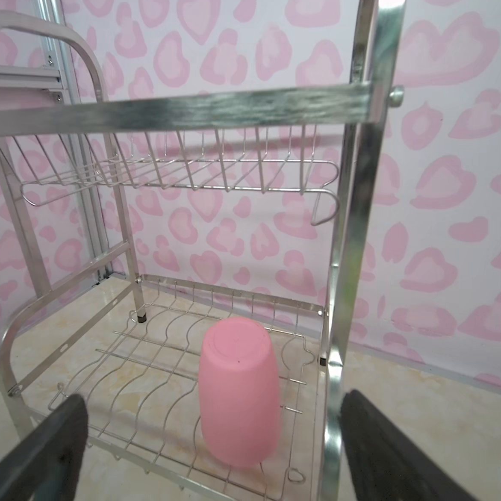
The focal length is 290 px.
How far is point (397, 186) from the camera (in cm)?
37.5
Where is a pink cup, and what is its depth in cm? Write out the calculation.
Location: (240, 407)
Opposite edges: (199, 394), (279, 389)
Size in the image = sqrt((279 - 199)**2 + (394 - 389)**2) = 80 px
True size ~ 6.7 cm
Depth = focal length * true size / size in the image = 290 * 6.7 / 80 = 24.3 cm
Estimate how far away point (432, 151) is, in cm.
34.7
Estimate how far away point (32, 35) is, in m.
0.521
